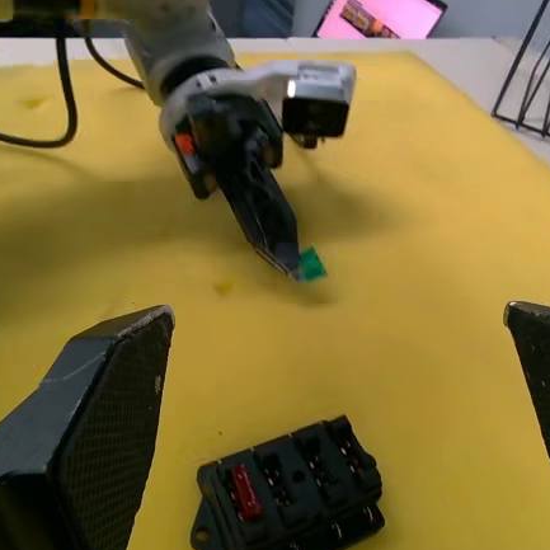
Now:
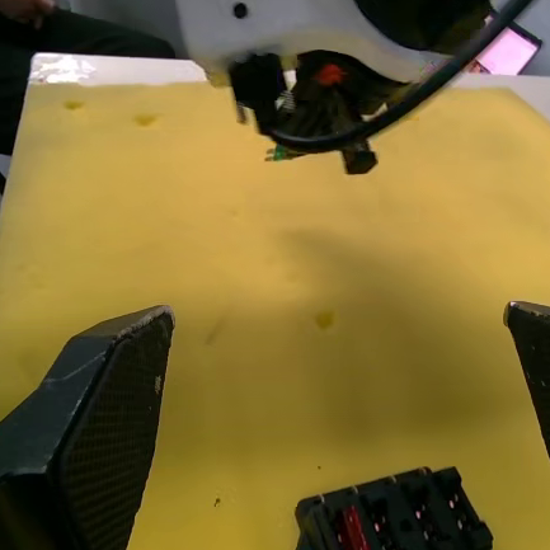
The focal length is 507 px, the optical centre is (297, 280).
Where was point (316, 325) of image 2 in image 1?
[214, 295]
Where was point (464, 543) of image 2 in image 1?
[355, 484]
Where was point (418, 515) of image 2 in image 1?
[312, 465]
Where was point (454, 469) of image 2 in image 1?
[343, 417]
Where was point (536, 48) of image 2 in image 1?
[441, 12]
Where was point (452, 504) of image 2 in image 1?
[344, 451]
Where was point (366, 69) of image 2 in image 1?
moved
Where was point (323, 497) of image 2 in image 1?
[220, 460]
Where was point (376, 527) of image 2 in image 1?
[270, 482]
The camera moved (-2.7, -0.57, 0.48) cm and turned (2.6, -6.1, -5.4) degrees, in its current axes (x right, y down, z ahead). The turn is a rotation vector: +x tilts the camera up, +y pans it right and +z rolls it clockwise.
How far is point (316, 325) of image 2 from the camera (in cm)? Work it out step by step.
Match in image 1: (214, 295)
Lens distortion: small
Without the rotation = (214, 295) rotated by (-2.6, 6.1, 5.4) degrees = (266, 312)
Shift in x = 266 - 316 = -50 px
Pixels from centre = 266 - 297 = -31 px
Depth = (focal length · move right - pixels from centre · move ahead) / shift = (507 · (-2.7) - (-31) · 0.48) / (-50) = (-1368.9 - (-14.88)) / (-50) = -1354.02 / (-50) = 27.1 cm
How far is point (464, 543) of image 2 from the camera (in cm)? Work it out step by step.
Match in image 1: (355, 484)
Lens distortion: small
Without the rotation = (355, 484) rotated by (-2.6, 6.1, 5.4) degrees = (391, 522)
Shift in x = 391 - 464 = -73 px
Pixels from centre = 391 - 297 = 94 px
Depth = (focal length · move right - pixels from centre · move ahead) / shift = (507 · (-2.7) - 94 · 0.48) / (-73) = (-1368.9 - 45.12) / (-73) = -1414.02 / (-73) = 19.4 cm
